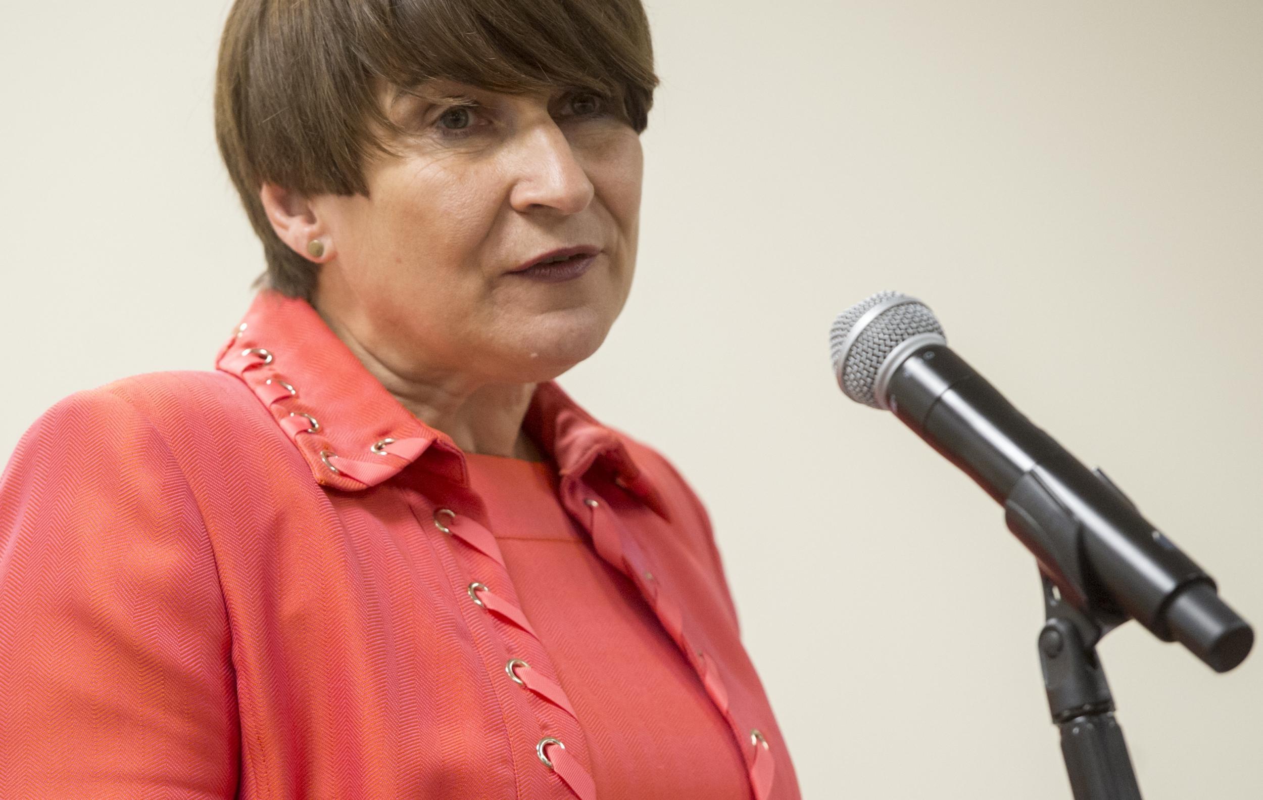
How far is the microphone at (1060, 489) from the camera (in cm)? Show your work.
Opposite edges: (844, 310), (1224, 671)
True size across the view ≈ 23.7 cm
Size in the image = sqrt((1224 - 844)^2 + (671 - 310)^2) = 524 px
Focal length ≈ 7380 px
Distance = focal length * true size / size in the image = 7380 * 23.7 / 524 = 333.8 cm
